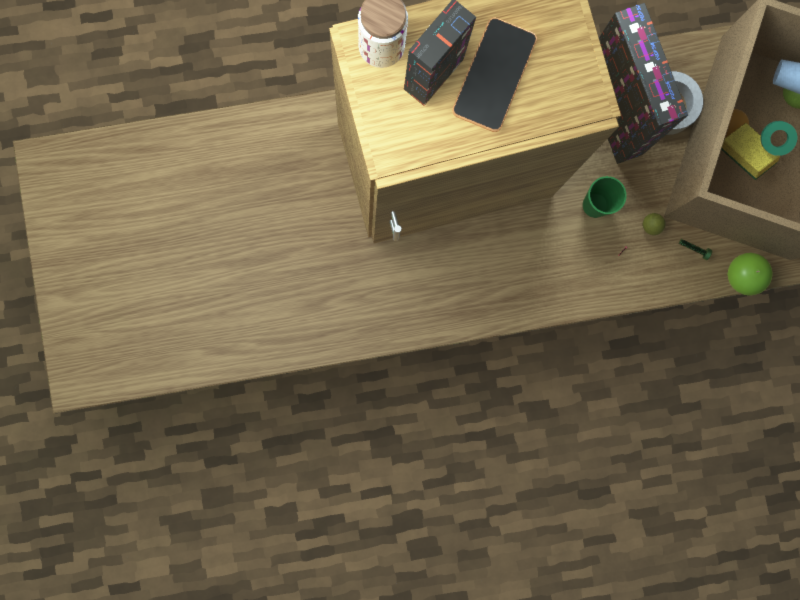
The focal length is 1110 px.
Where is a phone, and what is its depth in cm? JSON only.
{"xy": [494, 74], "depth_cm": 157.7}
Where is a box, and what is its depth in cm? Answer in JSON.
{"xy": [639, 83], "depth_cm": 187.1}
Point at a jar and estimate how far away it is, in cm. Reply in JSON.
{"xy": [382, 31], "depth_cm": 144.4}
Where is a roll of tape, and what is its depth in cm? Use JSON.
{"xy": [779, 149], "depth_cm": 202.7}
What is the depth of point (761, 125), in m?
2.170
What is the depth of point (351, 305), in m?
2.115
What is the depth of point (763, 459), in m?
2.744
